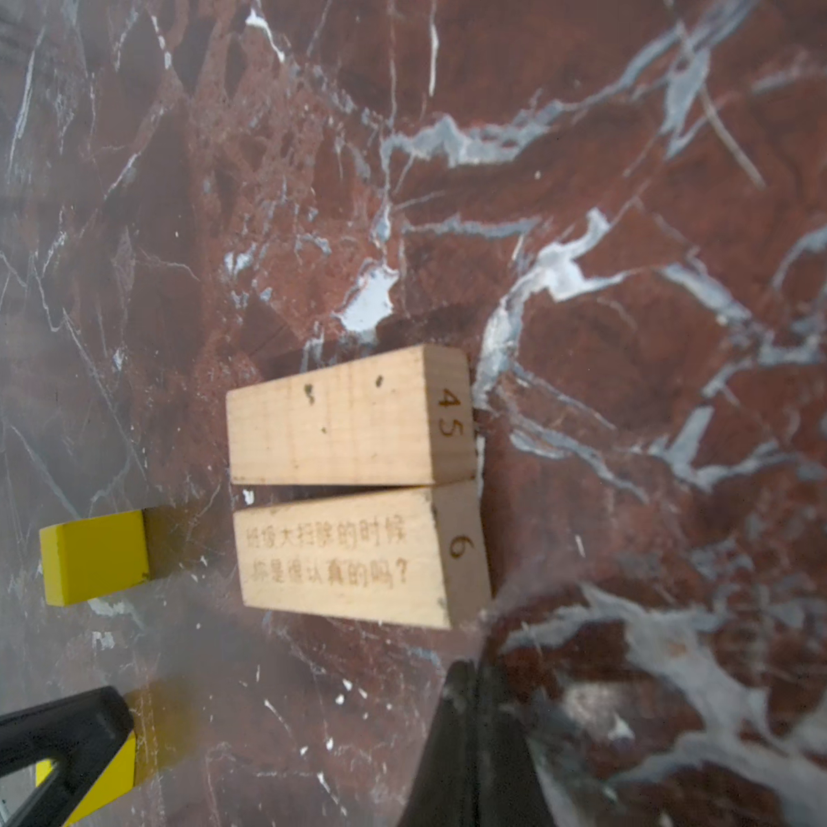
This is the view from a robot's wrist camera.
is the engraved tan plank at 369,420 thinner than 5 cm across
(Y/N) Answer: Y
